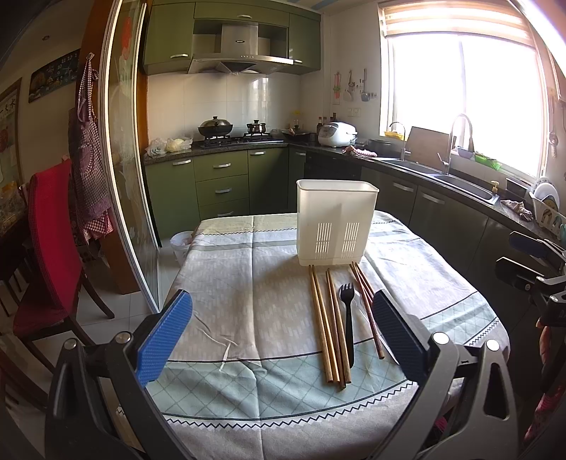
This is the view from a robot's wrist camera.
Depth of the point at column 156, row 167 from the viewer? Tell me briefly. The point at column 156, row 167 lies at roughly 1429 mm from the camera.
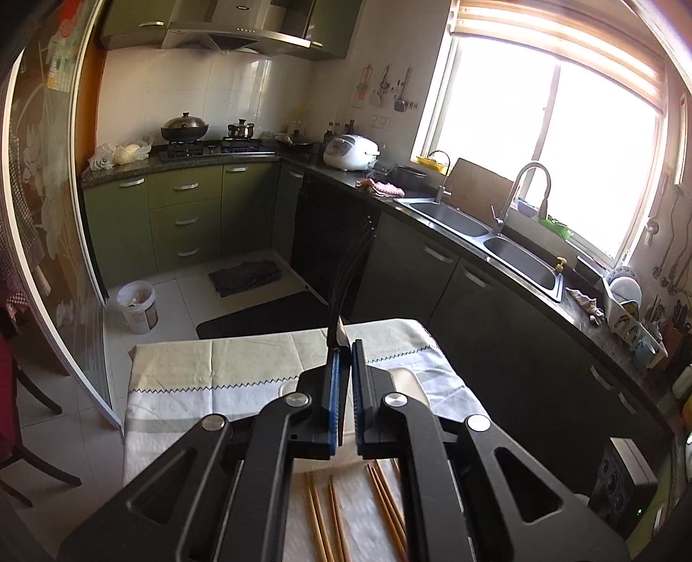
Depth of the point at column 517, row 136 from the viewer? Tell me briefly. The point at column 517, row 136 lies at roughly 1068 mm from the camera.
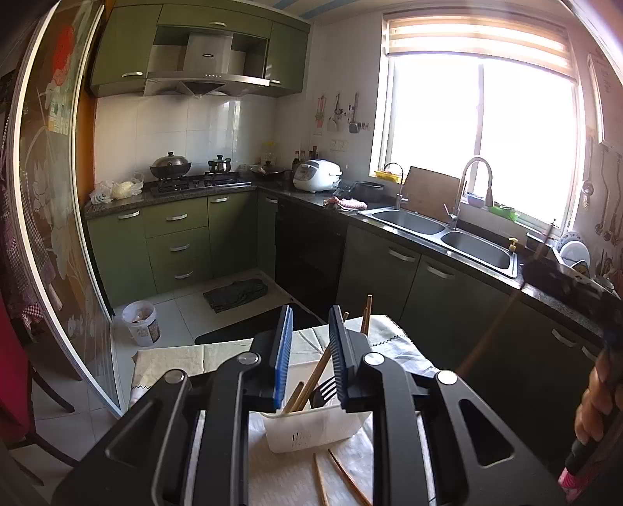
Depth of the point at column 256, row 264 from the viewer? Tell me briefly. The point at column 256, row 264 lies at roughly 1991 mm from the camera.
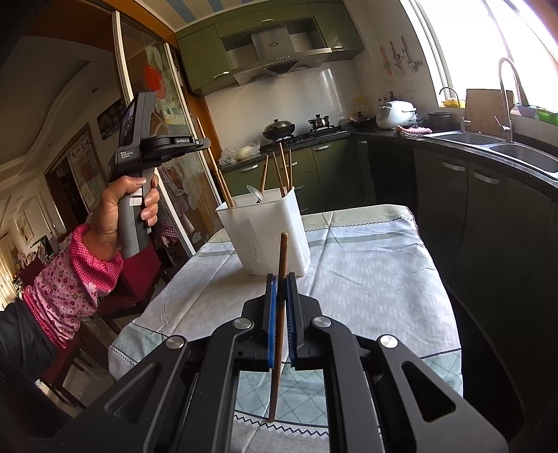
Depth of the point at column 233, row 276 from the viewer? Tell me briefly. The point at column 233, row 276 lies at roughly 458 mm from the camera.
